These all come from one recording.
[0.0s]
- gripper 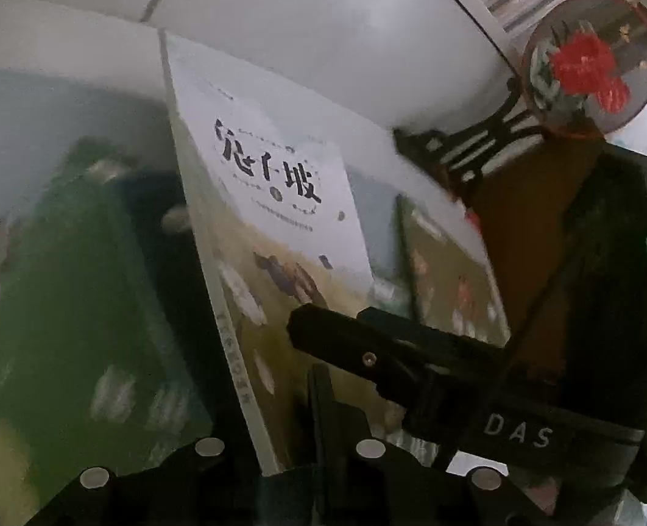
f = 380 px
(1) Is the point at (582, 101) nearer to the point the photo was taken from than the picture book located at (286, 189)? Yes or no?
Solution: no
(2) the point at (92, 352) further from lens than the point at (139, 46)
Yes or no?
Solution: no
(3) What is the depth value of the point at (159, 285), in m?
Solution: 0.162
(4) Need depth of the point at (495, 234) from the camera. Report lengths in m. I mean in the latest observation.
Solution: 0.522
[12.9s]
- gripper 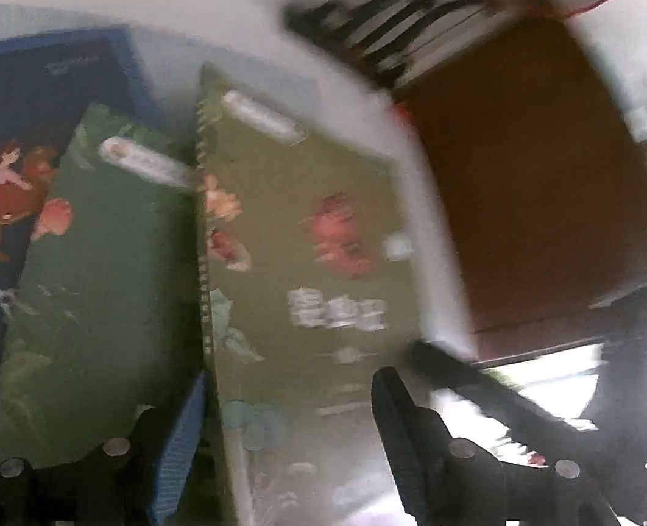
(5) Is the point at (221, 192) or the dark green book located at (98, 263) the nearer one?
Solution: dark green book located at (98, 263)
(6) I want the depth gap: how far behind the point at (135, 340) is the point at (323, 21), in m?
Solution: 0.181
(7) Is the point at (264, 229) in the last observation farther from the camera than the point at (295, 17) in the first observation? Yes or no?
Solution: no
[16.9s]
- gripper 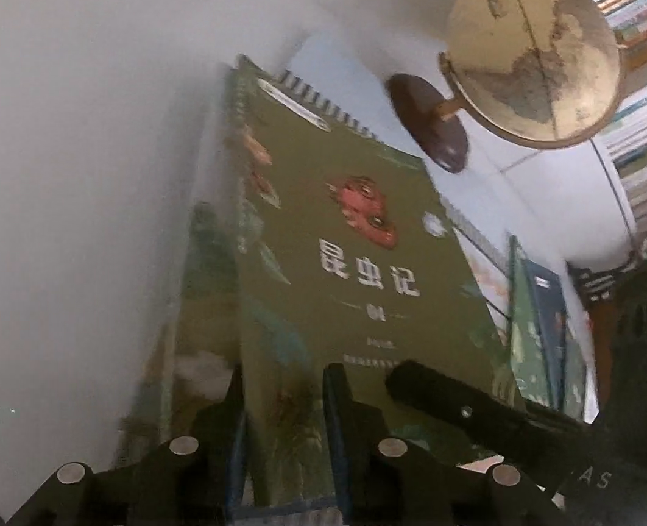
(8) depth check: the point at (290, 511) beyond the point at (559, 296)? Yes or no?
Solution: no
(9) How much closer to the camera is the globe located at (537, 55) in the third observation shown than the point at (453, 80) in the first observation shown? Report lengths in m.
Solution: 0.122
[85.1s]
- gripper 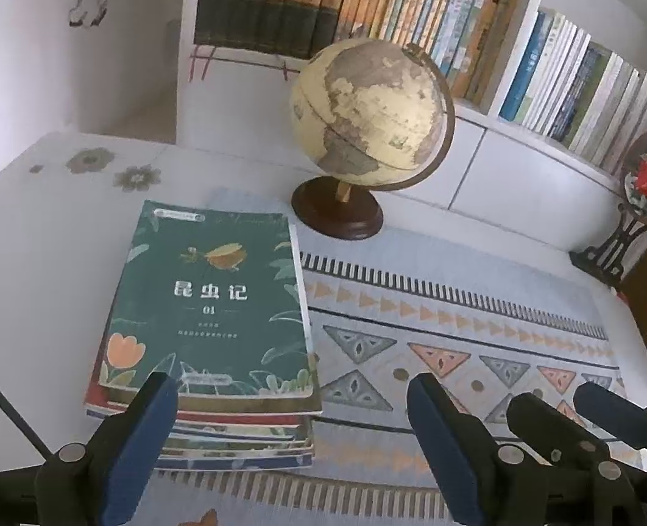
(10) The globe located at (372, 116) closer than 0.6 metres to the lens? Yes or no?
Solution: yes
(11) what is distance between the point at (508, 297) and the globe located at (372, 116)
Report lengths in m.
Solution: 0.338
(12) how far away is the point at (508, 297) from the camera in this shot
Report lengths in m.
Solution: 0.513
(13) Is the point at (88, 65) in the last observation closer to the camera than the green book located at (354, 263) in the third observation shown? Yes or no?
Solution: no
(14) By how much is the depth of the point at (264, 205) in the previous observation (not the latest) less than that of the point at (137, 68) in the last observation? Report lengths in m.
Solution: 1.916
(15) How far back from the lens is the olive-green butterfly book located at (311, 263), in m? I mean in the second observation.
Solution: 0.178
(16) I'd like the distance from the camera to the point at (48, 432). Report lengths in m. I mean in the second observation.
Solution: 0.084
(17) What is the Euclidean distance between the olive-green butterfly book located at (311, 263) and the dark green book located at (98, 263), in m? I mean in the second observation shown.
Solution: 0.097
